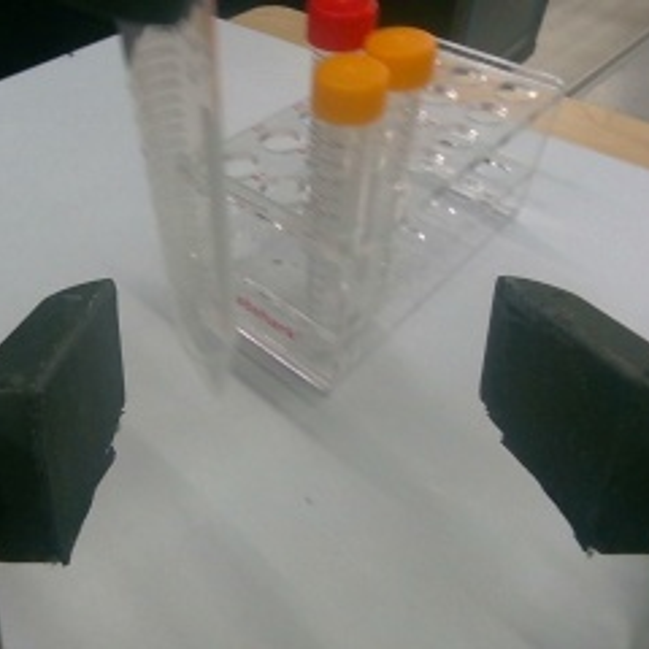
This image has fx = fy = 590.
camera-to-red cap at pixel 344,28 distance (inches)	7
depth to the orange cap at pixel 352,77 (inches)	6
